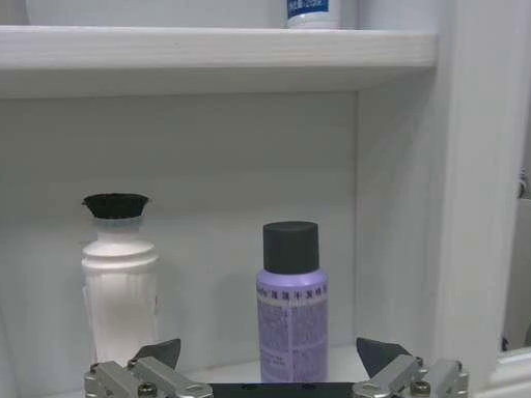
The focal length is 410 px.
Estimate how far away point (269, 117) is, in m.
0.297
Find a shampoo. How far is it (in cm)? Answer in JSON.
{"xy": [292, 302], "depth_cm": 24.2}
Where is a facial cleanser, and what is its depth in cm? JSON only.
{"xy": [118, 295], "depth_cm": 21.1}
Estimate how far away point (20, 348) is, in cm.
29.2
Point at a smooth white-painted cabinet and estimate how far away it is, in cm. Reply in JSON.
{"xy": [175, 47], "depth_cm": 18.7}
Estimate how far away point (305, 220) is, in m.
0.321
